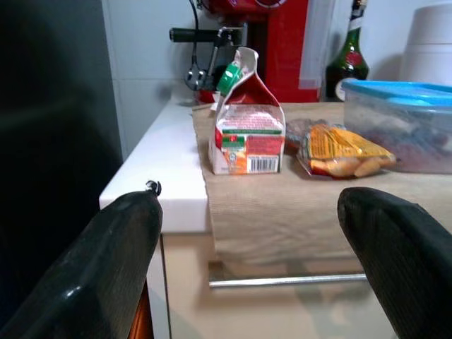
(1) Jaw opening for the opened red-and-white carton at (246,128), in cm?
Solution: 6.2 centimeters
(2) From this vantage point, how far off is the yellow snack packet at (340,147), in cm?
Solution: 27.8 centimeters
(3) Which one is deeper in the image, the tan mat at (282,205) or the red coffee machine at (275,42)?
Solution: the red coffee machine
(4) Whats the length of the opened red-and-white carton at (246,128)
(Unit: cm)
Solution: 11.3 centimeters
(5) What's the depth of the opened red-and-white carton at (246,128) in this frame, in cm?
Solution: 26.6 centimeters
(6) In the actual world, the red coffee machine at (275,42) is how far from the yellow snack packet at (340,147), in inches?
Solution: 13.0 inches
